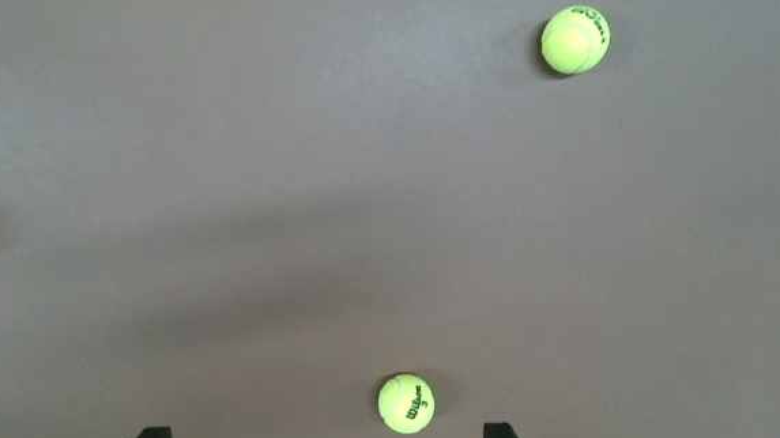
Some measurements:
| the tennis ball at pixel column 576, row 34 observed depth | 21 inches |
